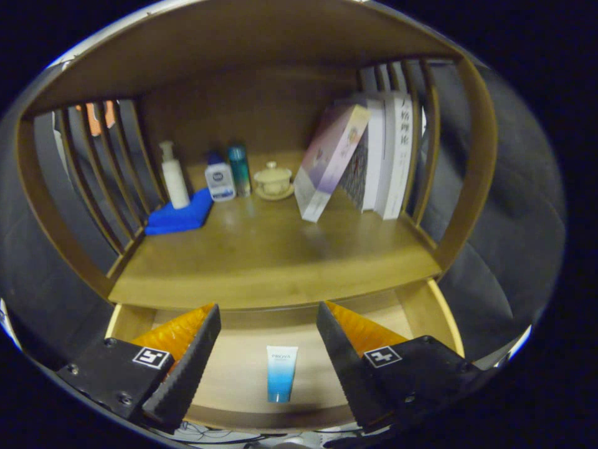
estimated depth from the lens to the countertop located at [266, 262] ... 28 centimetres
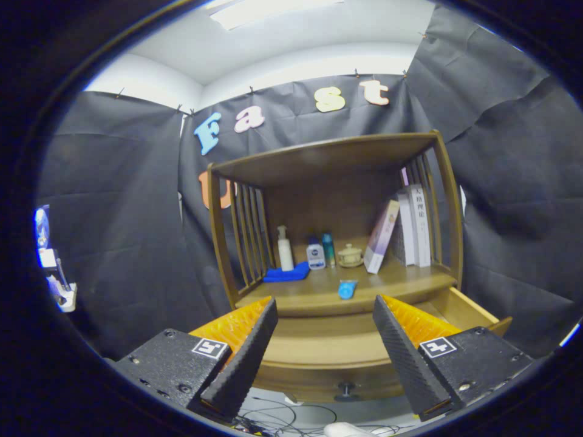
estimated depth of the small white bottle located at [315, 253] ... 68 centimetres
